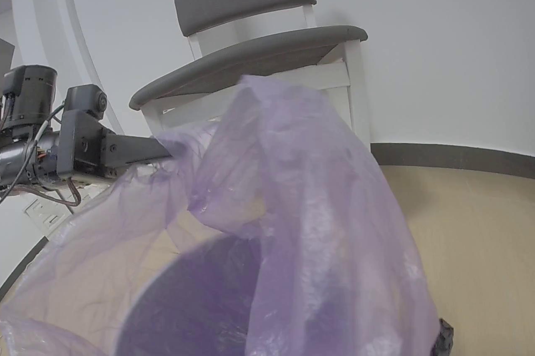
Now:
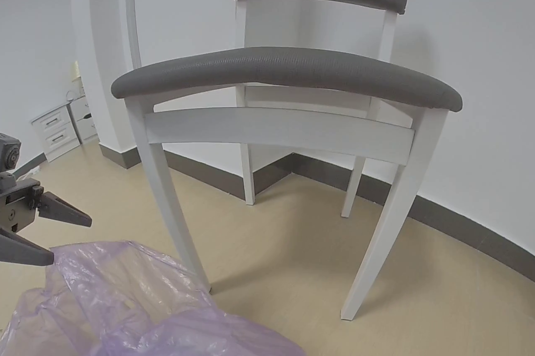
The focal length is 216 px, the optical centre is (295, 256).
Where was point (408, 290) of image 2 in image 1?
[411, 213]
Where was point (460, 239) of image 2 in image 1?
[442, 165]
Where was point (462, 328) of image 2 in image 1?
[473, 225]
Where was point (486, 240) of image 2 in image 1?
[465, 157]
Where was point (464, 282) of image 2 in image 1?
[459, 194]
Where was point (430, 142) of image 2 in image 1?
[357, 64]
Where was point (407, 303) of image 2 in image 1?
[414, 222]
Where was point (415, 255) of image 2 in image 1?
[407, 188]
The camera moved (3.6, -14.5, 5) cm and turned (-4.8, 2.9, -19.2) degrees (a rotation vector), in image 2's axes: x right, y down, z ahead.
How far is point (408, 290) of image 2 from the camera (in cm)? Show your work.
Match in image 1: (411, 213)
Lens distortion: too large to triangulate
Depth: about 51.4 cm
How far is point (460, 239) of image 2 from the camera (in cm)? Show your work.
Match in image 1: (442, 165)
Lens distortion: too large to triangulate
Depth: about 65.4 cm
